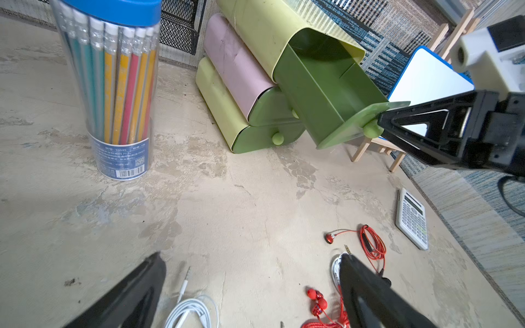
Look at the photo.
gripper advance needed to reach the barcode label @ <126, 173>	14.2 cm
lateral correction for the barcode label @ <126, 173>	16.4 cm to the left
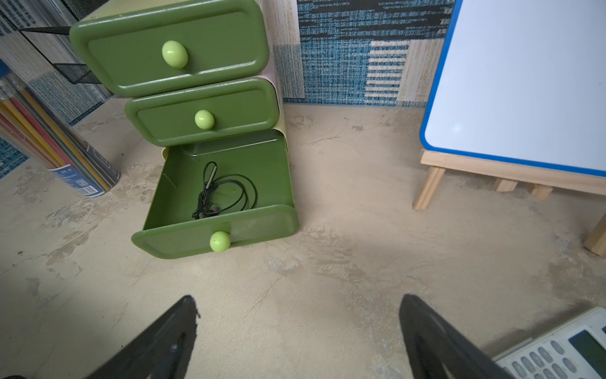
gripper advance needed to reach the bottom drawer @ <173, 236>	14.3 cm
lateral correction for the calculator	21.8 cm to the right
